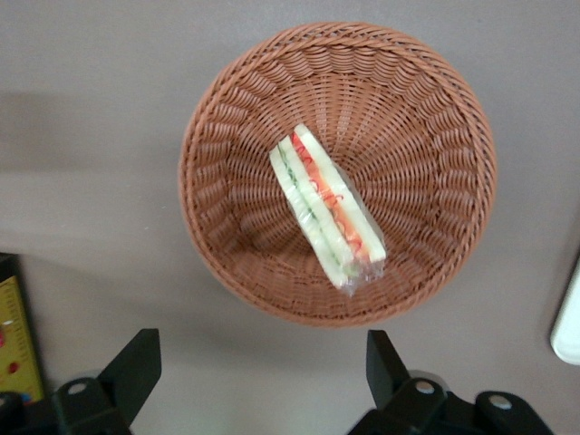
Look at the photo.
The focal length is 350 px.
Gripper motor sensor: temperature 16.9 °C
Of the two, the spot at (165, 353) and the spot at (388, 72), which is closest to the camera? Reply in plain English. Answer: In this photo, of the spot at (165, 353) and the spot at (388, 72), the one closer to the camera is the spot at (388, 72).
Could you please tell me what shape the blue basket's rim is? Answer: Round, but the basket is brown
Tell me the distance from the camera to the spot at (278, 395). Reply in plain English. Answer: The depth at the spot at (278, 395) is 494 mm.
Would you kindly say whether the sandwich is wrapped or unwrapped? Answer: Wrapped in clear plastic
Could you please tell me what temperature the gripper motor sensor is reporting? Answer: The gripper motor sensor reports 16.9 °C.
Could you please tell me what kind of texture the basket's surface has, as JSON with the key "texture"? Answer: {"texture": "woven"}
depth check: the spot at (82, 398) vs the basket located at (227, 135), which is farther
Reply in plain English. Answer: Checking the spot at (82, 398) against the basket located at (227, 135), the farther from the camera turns out to be the basket located at (227, 135).
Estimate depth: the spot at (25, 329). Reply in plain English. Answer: The depth at the spot at (25, 329) is 465 mm.
